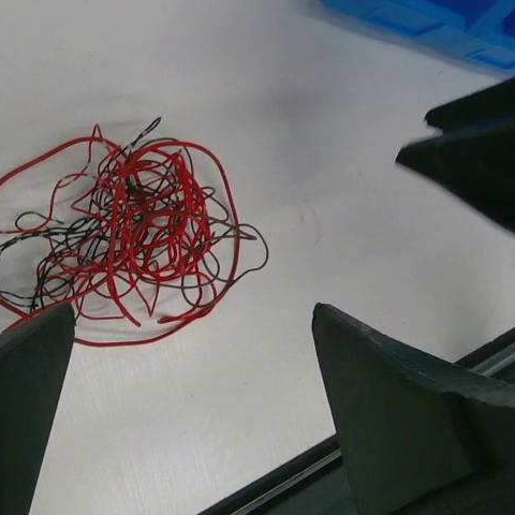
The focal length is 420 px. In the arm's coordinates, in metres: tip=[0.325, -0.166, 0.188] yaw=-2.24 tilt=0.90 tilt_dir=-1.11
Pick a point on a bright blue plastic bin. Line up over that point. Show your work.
Bright blue plastic bin: at (490, 32)
Where the gripper would land: (83, 267)
Offset right in the picture ≈ 0.374 m
Offset up in the picture ≈ 0.212 m
Picture right, in the arm's axes = (cos(yaw), sin(yaw)) = (cos(-2.24), sin(-2.24)) = (-0.620, -0.784)
Picture up, in the arm's axes = (-sin(yaw), cos(yaw)) = (0.784, -0.620)
Move = offset right · picture right + offset up · picture up = 0.374 · (-0.620, -0.784) + 0.212 · (0.784, -0.620) = (-0.066, -0.425) m
New position = tip + move = (0.325, -0.166) + (-0.066, -0.425) = (0.259, -0.591) m
Length of the move = √((-0.066)² + (-0.425)²) = 0.430 m
Lined up already (within 0.02 m)? 0.430 ≥ 0.02, so no
